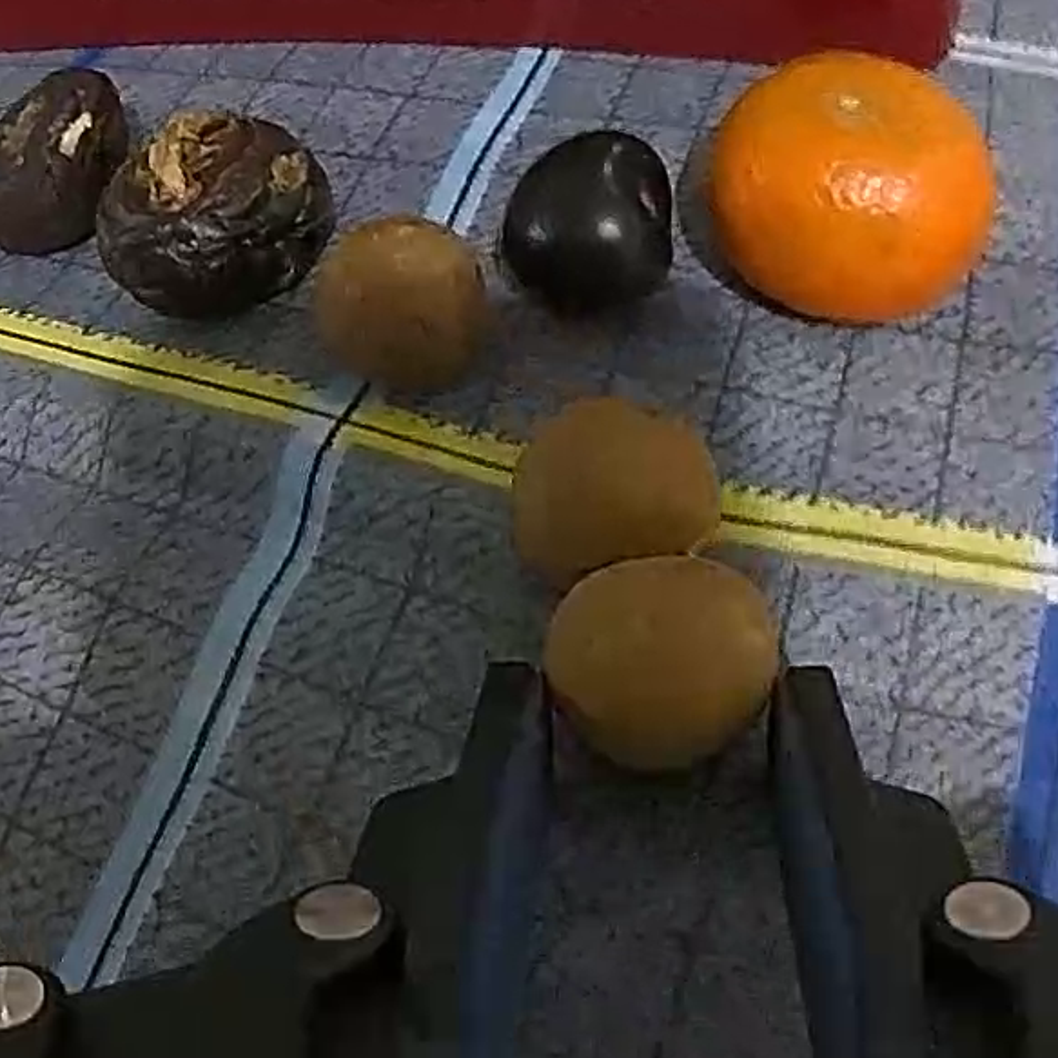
1. Looking at the picture, what's the actual width of the brown round fruit at (657, 654) in meters?
~0.024 m
2. Do you know how wide the larger orange at (848, 186) is in meters?
~0.040 m
